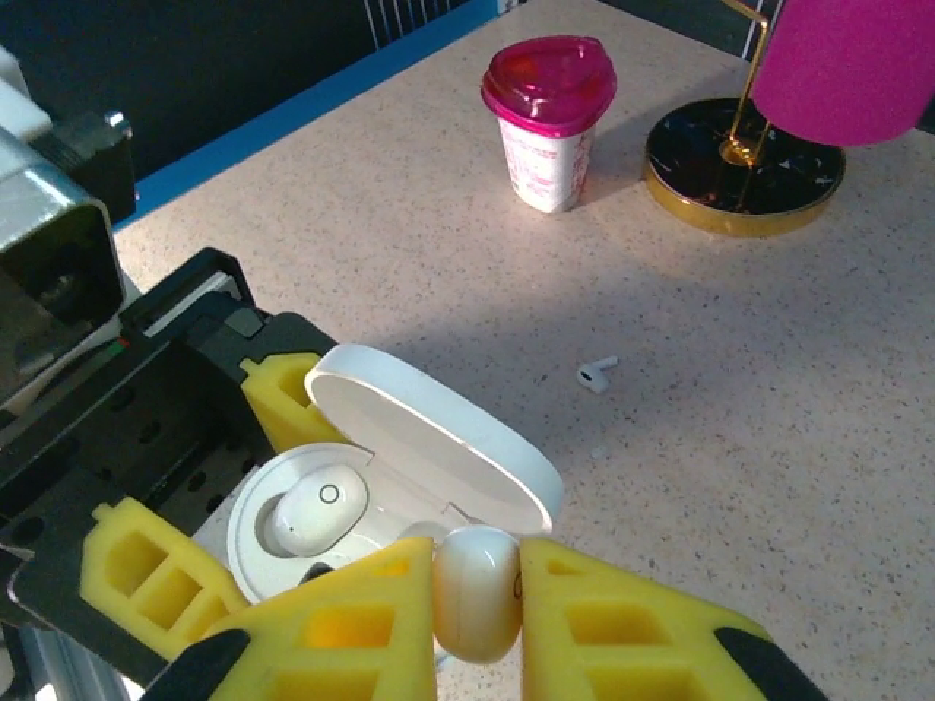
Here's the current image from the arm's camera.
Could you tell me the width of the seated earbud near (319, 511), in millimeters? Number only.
15
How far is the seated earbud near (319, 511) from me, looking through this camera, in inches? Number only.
4.7
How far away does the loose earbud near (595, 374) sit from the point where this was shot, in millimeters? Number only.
380
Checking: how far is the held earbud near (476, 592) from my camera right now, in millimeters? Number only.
83
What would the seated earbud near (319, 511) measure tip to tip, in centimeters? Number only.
2.4
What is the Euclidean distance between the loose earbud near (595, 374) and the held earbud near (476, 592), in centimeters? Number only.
30.8
